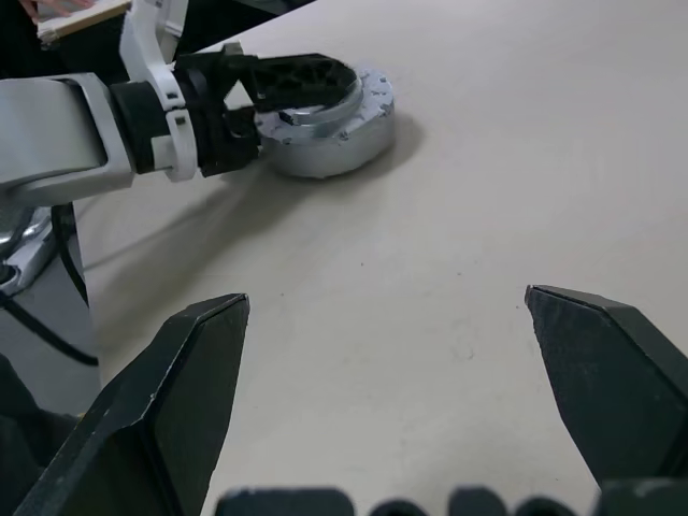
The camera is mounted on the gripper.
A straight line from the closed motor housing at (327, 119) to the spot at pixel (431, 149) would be 6.8 centimeters long.
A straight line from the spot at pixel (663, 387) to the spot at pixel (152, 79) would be 23.8 centimeters long.
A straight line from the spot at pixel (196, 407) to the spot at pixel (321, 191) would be 20.8 centimeters long.
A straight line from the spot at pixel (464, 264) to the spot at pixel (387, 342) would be 5.4 centimeters long.
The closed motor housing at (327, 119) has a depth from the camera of 24.9 centimeters.
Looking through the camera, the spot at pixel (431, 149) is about 26.5 centimeters away.
